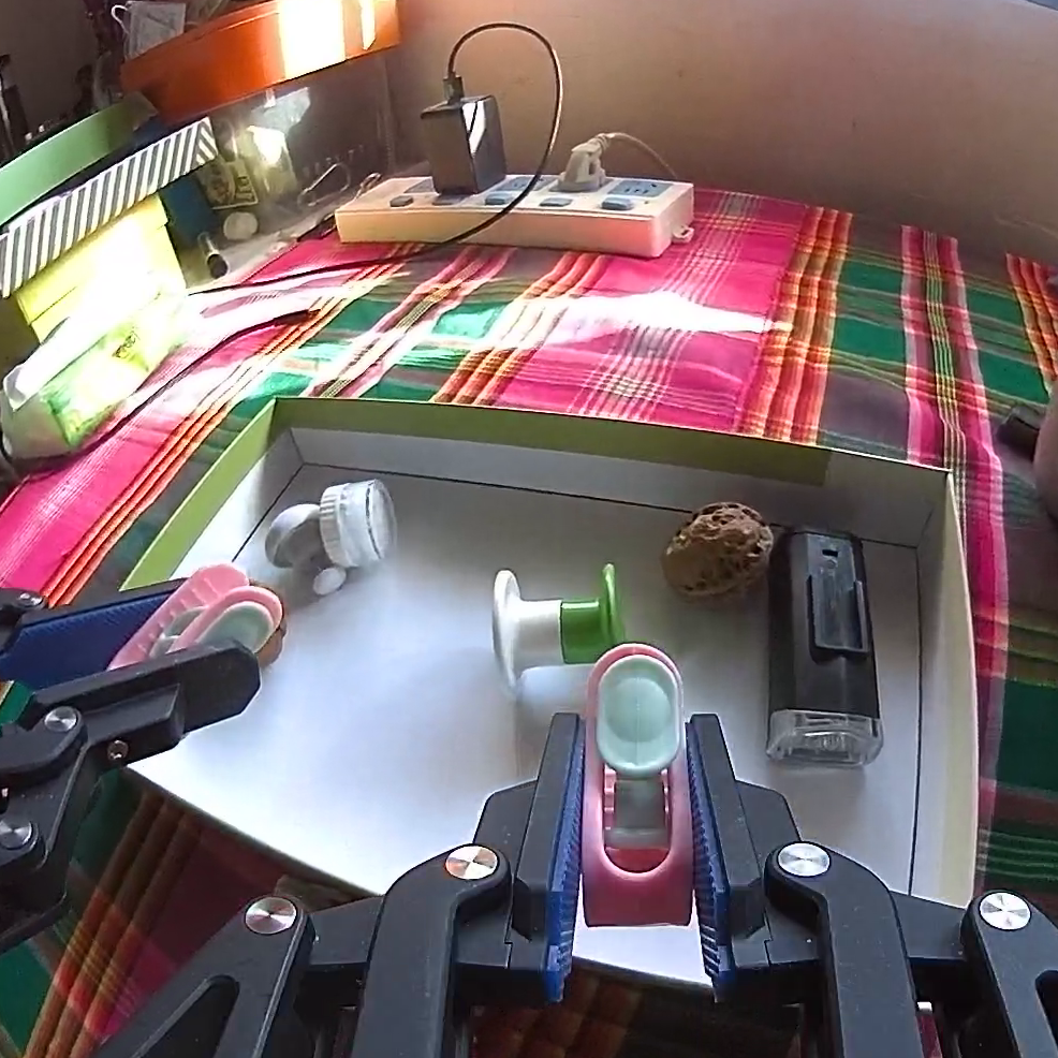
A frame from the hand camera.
To drag the large walnut across to the power strip, does it go up or down in the image?

Up

Compared with 6.8 cm, is the large walnut narrower?

Yes

Would you say the large walnut is closer to the viewer than the power strip, or farther from the viewer?

Closer

Does the large walnut need moving right or left to be centred horizontally in the frame?

Left

